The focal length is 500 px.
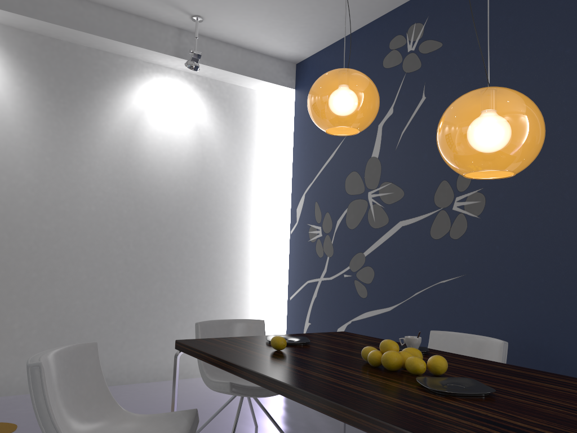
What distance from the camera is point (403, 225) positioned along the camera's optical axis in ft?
13.6

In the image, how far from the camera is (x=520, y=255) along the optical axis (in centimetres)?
326

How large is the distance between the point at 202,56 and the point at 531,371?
4238 mm

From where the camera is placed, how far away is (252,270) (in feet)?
18.4

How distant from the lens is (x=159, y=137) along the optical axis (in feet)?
16.8

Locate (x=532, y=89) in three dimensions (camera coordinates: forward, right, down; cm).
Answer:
(329, 160, -84)

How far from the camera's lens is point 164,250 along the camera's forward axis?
16.6 ft

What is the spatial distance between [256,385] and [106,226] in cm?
258

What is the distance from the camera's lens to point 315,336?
291 cm

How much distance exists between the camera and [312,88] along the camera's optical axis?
2.43m

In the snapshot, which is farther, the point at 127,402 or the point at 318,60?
the point at 318,60

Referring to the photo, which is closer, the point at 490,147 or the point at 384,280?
the point at 490,147

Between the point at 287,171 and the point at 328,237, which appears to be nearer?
the point at 328,237

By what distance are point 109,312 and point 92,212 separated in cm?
95

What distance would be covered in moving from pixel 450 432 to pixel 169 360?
4202mm

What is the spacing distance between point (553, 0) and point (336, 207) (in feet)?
8.09

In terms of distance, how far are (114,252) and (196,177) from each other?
45.3 inches

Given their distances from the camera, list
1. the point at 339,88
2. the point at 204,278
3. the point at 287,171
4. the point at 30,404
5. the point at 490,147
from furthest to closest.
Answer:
the point at 287,171 > the point at 204,278 > the point at 30,404 > the point at 339,88 > the point at 490,147

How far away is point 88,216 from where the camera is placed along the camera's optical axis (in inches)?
185

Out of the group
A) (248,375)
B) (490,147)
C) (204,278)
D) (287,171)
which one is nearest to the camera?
(490,147)

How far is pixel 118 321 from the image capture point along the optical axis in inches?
188

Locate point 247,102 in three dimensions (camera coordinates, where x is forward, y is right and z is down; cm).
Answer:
(571, -47, -130)

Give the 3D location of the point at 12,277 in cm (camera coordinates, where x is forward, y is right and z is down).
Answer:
(431, -238, 52)
